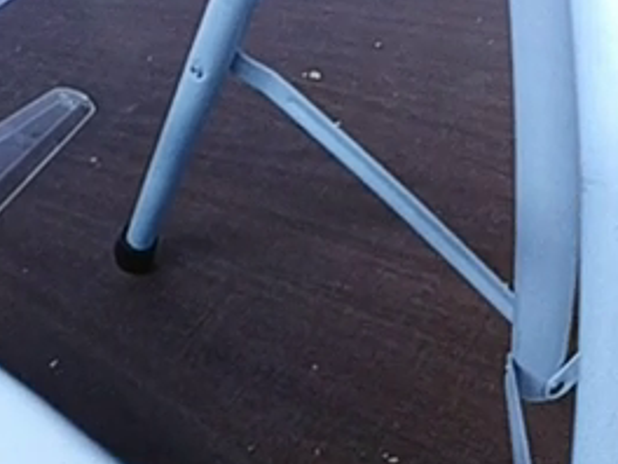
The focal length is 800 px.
(1) What depth does the camera see the point at (396, 455) at? Report lengths in millimetres. Answer in a sentence.
Solution: The camera's distance to the point at (396, 455) comes out to 284 millimetres.
(2) Give me the direct distance from the point at (282, 326) to the point at (401, 41). Report lengths in millimetres. Answer in a sentence.
Solution: The straight-line distance between the point at (282, 326) and the point at (401, 41) is 234 millimetres.
(3) How far from the point at (113, 378) is the point at (396, 455)? Report lengths in millimetres. Answer in a sentence.
Solution: Measured point to point, the point at (396, 455) and the point at (113, 378) are 128 millimetres apart.
(4) Tell me the distance between the point at (506, 38) and the point at (87, 308). Report lengths in millimetres. Answer in a sentence.
Solution: The direct distance between the point at (506, 38) and the point at (87, 308) works out to 298 millimetres.
(5) Say the depth of the point at (282, 326). Report lengths in millimetres. Answer in a sentence.
Solution: The point at (282, 326) lies at roughly 338 millimetres from the camera.
(6) Assess if the point at (506, 38) is at a larger distance from the camera than the point at (113, 378). True or false?
Solution: true
(7) I want to know how far the point at (401, 41) is from the camera. Report lengths in millimetres. Answer in a sentence.
Solution: The distance between the lens and the point at (401, 41) is 494 millimetres.
